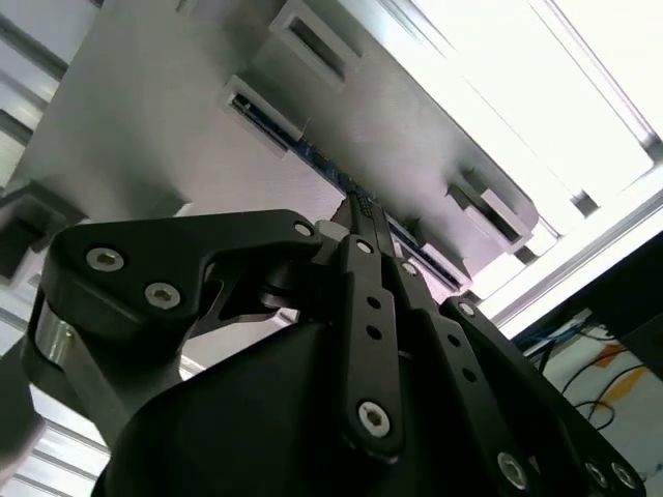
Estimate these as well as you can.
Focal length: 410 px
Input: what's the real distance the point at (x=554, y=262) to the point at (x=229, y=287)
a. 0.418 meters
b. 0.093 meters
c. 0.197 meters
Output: c
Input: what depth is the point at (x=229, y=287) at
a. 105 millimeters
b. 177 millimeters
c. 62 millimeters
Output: a
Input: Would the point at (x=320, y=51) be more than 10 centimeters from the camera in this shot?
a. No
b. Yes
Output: b
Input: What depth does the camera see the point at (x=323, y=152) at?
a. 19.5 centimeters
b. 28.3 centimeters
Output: a
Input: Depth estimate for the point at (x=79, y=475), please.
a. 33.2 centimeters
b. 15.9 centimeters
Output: a
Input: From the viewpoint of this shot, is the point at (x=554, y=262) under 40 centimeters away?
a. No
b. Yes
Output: b
